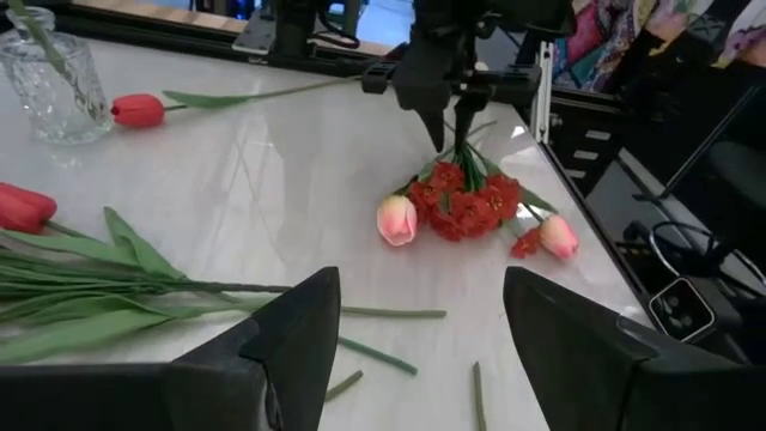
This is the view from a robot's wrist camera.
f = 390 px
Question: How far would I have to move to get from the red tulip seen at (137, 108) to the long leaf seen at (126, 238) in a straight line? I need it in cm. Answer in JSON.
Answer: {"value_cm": 17.5}

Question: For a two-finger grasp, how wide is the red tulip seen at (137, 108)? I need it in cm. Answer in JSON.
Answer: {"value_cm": 3.3}

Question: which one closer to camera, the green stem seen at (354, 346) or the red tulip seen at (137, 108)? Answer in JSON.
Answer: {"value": "green stem"}

